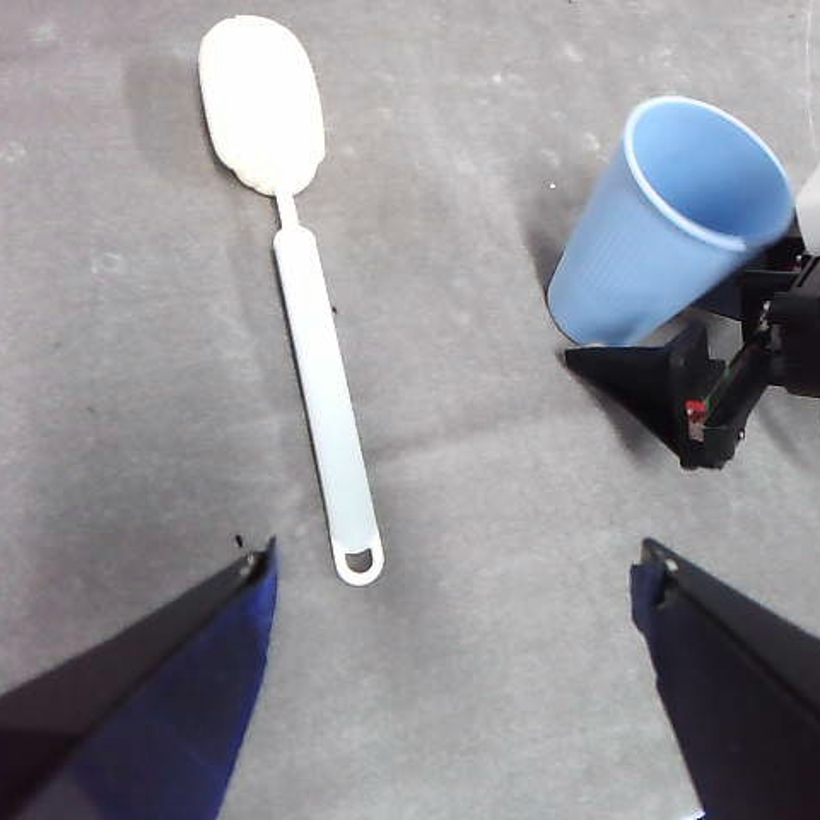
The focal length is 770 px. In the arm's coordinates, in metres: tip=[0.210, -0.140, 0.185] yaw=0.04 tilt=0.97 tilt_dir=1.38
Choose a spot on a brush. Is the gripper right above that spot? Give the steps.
Brush: pixel (318, 393)
Where the gripper would land: (305, 750)
Gap right in the image ~ -0.012 m
Gap up in the image ~ 0.133 m
Image right, in the arm's axes = (cos(yaw), sin(yaw)) = (cos(0.04), sin(0.04)) = (0.999, 0.040)
Image up, in the arm's axes = (-sin(yaw), cos(yaw)) = (-0.040, 0.999)
Move = gap right * image right + gap up * image up = -0.012 * (0.999, 0.040) + 0.133 * (-0.040, 0.999) = (-0.017, 0.132) m
Goal = tip + move = (0.210, -0.140) + (-0.017, 0.132) = (0.193, -0.008) m
Distance to move = sqrt((-0.017)**2 + 0.132**2) = 0.133 m
Lined up (within 0.02 m)? 0.133 >= 0.02, so no
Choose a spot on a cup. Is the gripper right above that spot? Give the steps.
Cup: pixel (667, 221)
Where the gripper would land: (305, 750)
Gap right in the image ~ 0.109 m
Gap up in the image ~ 0.183 m
Image right, in the arm's axes = (cos(yaw), sin(yaw)) = (cos(0.04), sin(0.04)) = (0.999, 0.040)
Image up, in the arm's axes = (-sin(yaw), cos(yaw)) = (-0.040, 0.999)
Move = gap right * image right + gap up * image up = 0.109 * (0.999, 0.040) + 0.183 * (-0.040, 0.999) = (0.102, 0.187) m
Goal = tip + move = (0.210, -0.140) + (0.102, 0.187) = (0.312, 0.047) m
Distance to move = sqrt(0.102**2 + 0.187**2) = 0.213 m
Lined up (within 0.02 m)? 0.213 >= 0.02, so no
